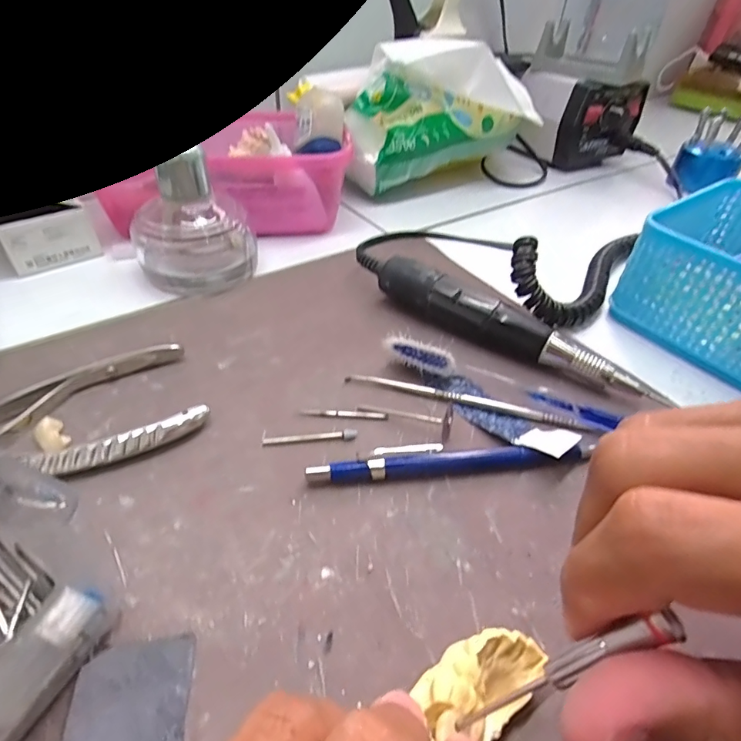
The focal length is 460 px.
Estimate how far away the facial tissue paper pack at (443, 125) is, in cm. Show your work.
Edge pixels: (345, 121), (543, 123)
Physical size across the view: about 17.5 cm
Size in the image = sqrt((543 - 345)^2 + (123 - 121)^2) = 198 px
Distance from the camera = focal length * physical size / size in the image = 460 * 17.5 / 198 = 40.7 cm
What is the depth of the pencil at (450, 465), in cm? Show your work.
Edge pixels: (305, 474), (592, 451)
Physical size across the view: about 12.5 cm
Size in the image = sqrt((592 - 305)^2 + (474 - 451)^2) = 288 px
Distance from the camera = focal length * physical size / size in the image = 460 * 12.5 / 288 = 20.0 cm
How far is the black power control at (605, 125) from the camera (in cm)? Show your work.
Edge pixels: (551, 165), (648, 84)
Physical size across the view: about 13.2 cm
Size in the image = sqrt((648 - 551)^2 + (165 - 84)^2) = 126 px
Distance from the camera = focal length * physical size / size in the image = 460 * 13.2 / 126 = 48.2 cm
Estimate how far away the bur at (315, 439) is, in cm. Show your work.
Edge pixels: (262, 440), (357, 434)
Physical size across the view: about 4.3 cm
Size in the image = sqrt((357 - 262)^2 + (440 - 434)^2) = 95 px
Distance from the camera = focal length * physical size / size in the image = 460 * 4.3 / 95 = 20.8 cm
